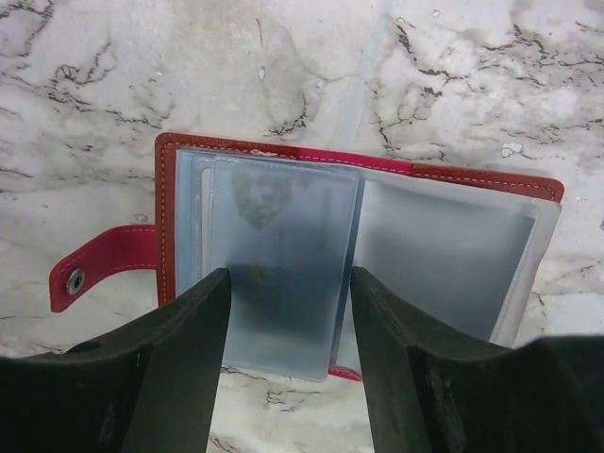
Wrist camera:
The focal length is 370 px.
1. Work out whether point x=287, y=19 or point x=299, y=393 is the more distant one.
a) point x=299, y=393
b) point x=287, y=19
a
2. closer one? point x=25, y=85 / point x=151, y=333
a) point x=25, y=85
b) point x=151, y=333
b
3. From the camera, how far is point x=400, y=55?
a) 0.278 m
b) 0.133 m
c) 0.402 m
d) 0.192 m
b
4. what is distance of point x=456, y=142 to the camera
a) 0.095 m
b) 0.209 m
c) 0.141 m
c
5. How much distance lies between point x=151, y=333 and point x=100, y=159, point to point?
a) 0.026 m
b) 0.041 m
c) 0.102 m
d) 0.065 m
c
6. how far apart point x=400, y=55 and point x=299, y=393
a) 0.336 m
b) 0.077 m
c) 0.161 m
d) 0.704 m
c
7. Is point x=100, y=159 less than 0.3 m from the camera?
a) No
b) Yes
b
